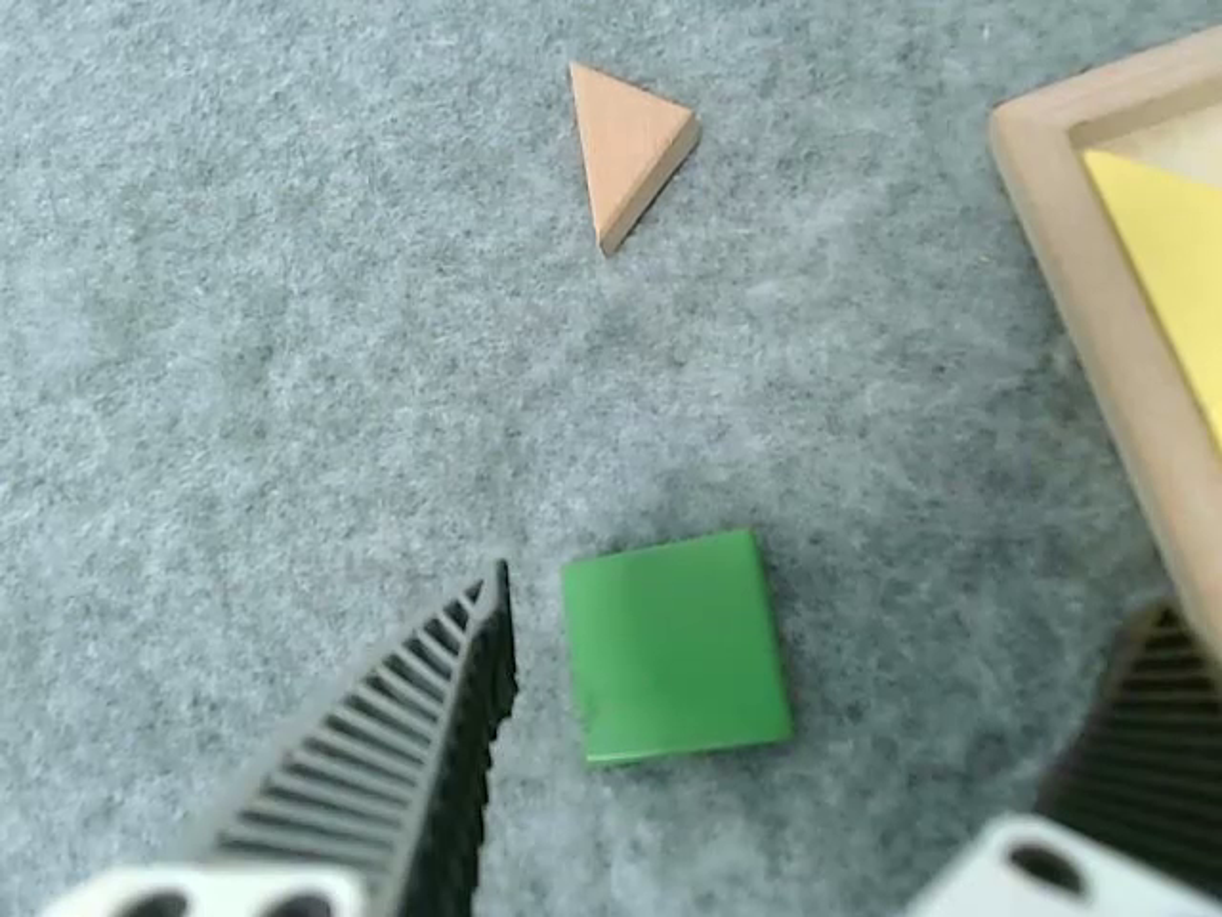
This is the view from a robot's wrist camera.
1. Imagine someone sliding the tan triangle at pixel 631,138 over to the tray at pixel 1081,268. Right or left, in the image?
Right.
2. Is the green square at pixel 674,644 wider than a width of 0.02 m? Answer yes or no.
Yes.
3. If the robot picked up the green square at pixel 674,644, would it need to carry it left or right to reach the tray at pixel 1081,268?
Right.
